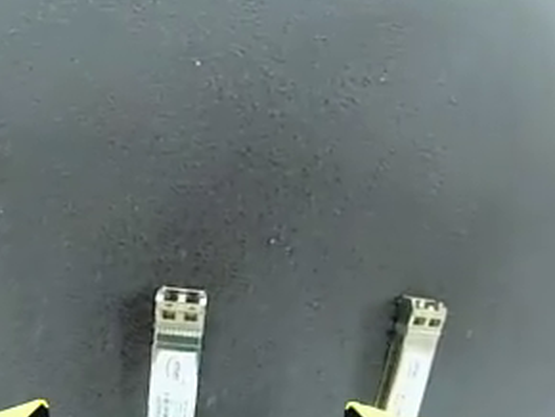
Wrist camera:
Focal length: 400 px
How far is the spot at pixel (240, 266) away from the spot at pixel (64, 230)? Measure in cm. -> 5.5 centimetres
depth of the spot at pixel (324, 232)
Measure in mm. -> 126 millimetres
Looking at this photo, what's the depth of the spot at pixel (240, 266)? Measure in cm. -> 11.9 centimetres
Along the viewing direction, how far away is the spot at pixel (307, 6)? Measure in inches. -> 5.3 inches
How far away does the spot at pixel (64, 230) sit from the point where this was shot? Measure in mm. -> 109 millimetres
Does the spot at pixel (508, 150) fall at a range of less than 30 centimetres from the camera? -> yes
